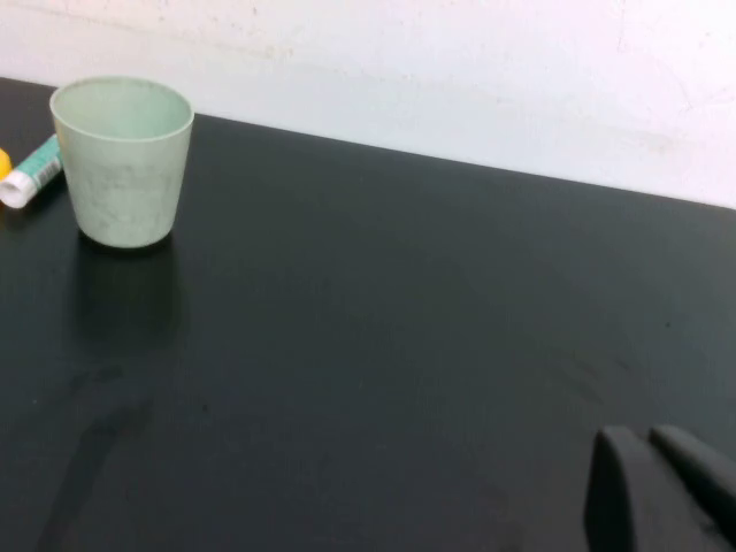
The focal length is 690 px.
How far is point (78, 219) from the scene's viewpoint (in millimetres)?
451

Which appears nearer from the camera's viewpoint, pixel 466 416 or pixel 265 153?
pixel 466 416

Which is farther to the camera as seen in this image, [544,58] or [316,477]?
[544,58]

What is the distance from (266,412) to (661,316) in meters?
0.316

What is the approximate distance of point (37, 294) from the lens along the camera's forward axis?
40.9 cm

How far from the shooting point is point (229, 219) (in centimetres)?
50.6

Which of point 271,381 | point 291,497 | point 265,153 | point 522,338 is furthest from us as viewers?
point 265,153

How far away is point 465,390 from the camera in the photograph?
422 millimetres

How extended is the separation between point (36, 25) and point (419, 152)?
13.54 inches

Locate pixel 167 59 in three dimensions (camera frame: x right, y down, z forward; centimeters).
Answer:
(-16.4, -19.3, 59.8)

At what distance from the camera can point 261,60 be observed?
0.598 metres

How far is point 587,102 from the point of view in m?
0.622

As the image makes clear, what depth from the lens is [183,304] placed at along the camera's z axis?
42.8cm

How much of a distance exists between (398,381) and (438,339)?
5.1 centimetres

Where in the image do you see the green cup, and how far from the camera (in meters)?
[122,156], 0.399 meters

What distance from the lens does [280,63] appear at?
599 millimetres

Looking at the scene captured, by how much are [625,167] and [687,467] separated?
61.7 centimetres

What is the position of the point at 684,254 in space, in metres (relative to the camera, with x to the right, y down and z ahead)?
(0.280, -0.026, 0.602)
